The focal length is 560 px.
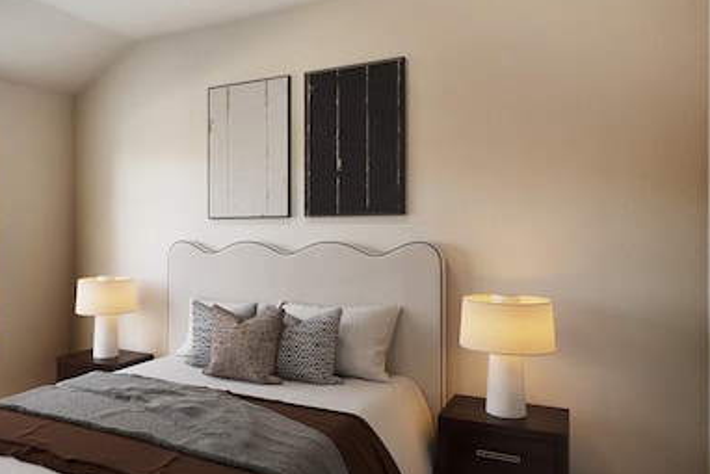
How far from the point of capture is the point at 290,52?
3445 millimetres

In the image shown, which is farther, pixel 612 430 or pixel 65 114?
pixel 65 114

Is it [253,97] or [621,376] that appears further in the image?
[253,97]

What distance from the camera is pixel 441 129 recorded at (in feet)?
10.2

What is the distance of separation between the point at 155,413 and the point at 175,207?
1.96 meters

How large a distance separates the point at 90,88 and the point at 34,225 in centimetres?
115

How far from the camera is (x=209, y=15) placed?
352 centimetres

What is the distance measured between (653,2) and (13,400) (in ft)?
11.0

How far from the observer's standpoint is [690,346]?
8.92 feet

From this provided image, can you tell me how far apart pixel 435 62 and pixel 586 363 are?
1.71 meters

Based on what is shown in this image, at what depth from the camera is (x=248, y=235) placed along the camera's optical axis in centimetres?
358

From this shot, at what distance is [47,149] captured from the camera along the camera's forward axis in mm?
3943

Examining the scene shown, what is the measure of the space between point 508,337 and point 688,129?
4.06 feet

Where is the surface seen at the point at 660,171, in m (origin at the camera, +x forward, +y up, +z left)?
(2.74, 0.30, -1.36)

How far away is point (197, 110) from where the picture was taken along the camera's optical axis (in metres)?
3.72

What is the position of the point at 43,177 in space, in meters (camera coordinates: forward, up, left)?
(3.92, 0.45, 2.35)

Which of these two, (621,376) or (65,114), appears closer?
(621,376)

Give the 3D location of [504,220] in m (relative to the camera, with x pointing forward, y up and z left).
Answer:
(3.00, 0.09, -0.74)

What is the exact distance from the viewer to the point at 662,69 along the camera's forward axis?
2.74 metres

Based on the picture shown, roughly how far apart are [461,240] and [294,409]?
1.29 meters

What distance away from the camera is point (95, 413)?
2.11 m
